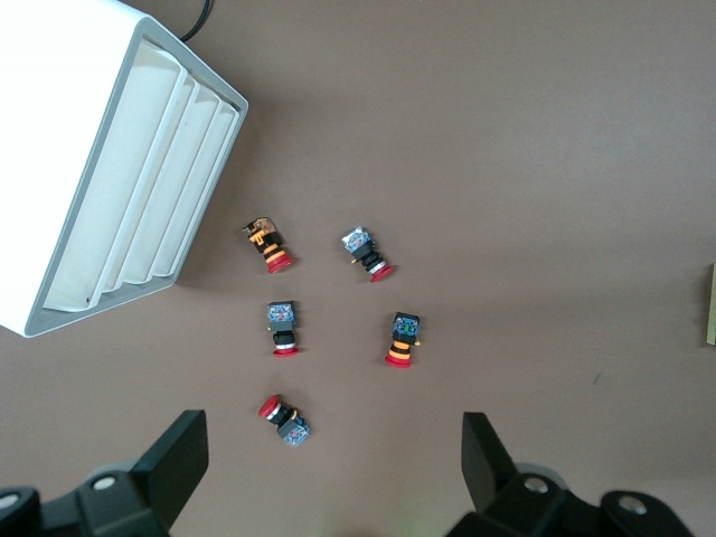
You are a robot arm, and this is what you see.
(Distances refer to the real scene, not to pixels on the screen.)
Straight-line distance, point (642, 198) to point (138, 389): 80.2 cm.
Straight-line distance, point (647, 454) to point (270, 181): 70.9 cm.
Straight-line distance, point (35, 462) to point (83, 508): 78.5 cm.
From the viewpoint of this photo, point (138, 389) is 66.7 cm away.
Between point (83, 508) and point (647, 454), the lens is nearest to point (83, 508).
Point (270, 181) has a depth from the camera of 61.9 cm.
